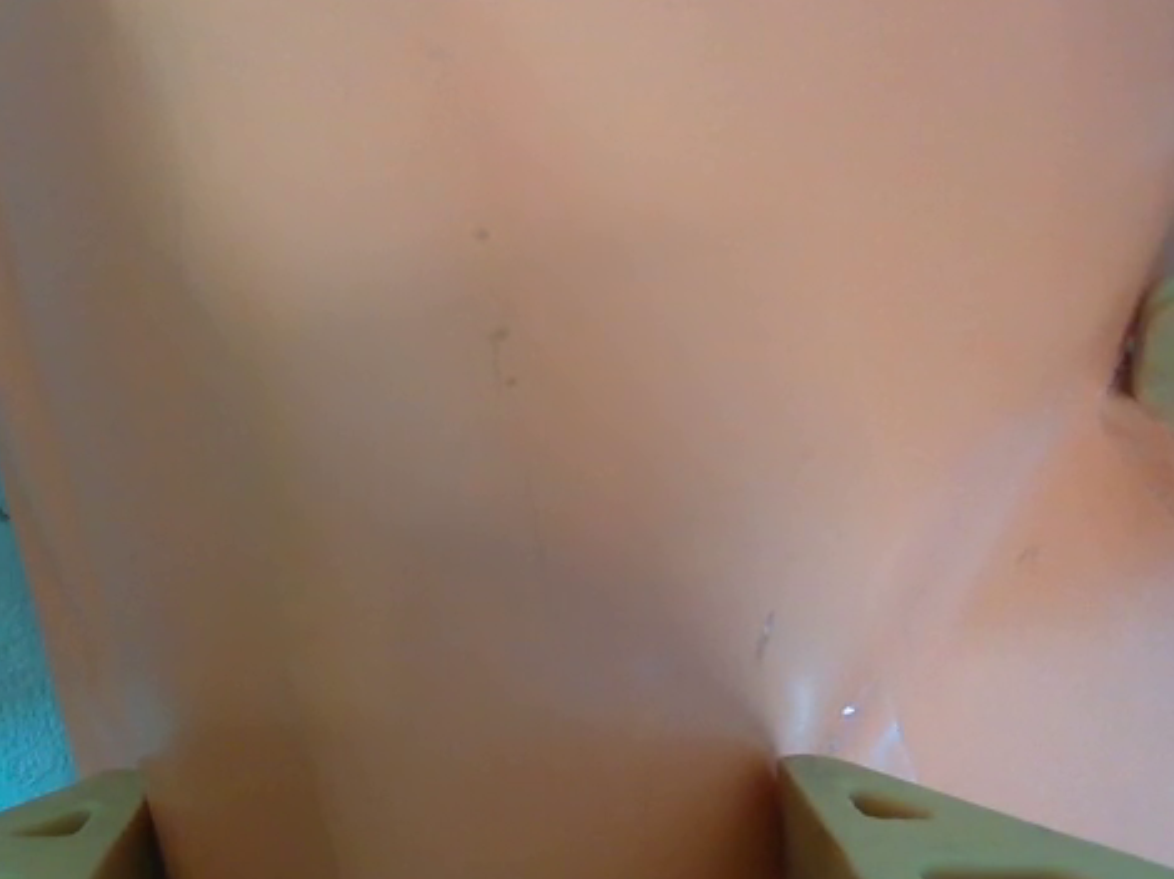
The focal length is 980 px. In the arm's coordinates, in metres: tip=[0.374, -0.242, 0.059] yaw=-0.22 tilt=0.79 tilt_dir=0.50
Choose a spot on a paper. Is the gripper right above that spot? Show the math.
Paper: at (540, 360)
Spot straight below the gripper: (462, 810)
Offset right in the image ≈ -0.001 m
Offset up in the image ≈ 0.043 m
Image right, in the arm's axes = (cos(yaw), sin(yaw)) = (cos(-0.22), sin(-0.22)) = (0.976, -0.218)
Image up, in the arm's axes = (-sin(yaw), cos(yaw)) = (0.218, 0.976)
Move = offset right × image right + offset up × image up = -0.001 × (0.976, -0.218) + 0.043 × (0.218, 0.976) = (0.008, 0.042) m
Goal = tip + move = (0.374, -0.242) + (0.008, 0.042) = (0.382, -0.200) m
Length of the move = √(0.008² + 0.042²) = 0.043 m
Lined up (within 0.02 m)? 0.043 ≥ 0.02, so no
